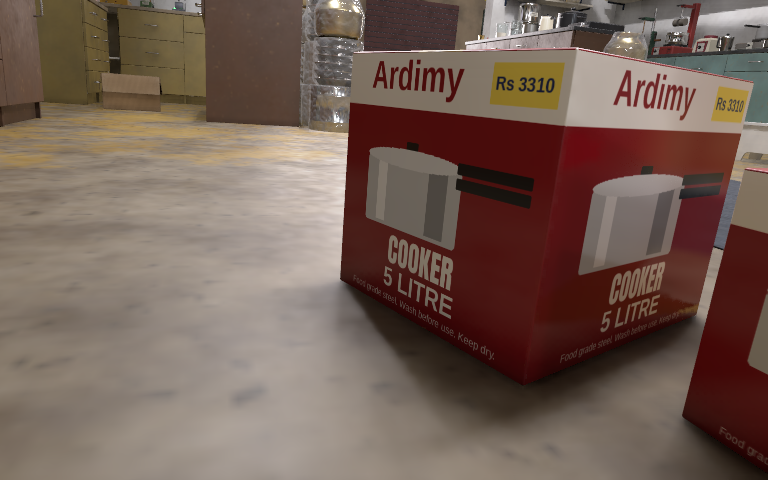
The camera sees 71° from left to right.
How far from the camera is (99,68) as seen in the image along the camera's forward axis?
14.222ft

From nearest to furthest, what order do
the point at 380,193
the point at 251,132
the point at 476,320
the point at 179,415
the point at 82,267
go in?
1. the point at 179,415
2. the point at 476,320
3. the point at 380,193
4. the point at 82,267
5. the point at 251,132

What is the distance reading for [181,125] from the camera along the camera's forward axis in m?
2.91

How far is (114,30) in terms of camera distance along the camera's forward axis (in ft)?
17.98

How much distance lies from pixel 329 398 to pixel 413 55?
0.36m

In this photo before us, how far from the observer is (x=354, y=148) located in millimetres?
679

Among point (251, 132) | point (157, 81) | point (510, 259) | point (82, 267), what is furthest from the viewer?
point (157, 81)

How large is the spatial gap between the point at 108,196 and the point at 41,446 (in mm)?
864

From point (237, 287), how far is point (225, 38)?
2.91 meters

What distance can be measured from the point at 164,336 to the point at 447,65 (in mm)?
394

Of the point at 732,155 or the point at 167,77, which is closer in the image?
the point at 732,155

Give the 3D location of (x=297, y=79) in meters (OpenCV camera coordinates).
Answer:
(-0.546, -1.014, 3.378)

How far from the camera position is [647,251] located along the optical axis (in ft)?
1.90

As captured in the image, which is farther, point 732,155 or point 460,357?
point 732,155

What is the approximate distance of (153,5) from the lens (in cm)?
533.0

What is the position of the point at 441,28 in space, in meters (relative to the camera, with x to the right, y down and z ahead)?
(1.446, -5.319, 13.448)

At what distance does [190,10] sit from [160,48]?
2.763ft

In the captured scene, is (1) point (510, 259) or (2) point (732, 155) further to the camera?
(2) point (732, 155)

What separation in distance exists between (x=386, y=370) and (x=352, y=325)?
0.10 m

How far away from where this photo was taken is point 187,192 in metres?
1.23

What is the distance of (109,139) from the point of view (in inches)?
81.65

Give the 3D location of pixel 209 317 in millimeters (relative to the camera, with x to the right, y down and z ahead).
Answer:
(-193, 86, 592)

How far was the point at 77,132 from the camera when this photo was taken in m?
2.22
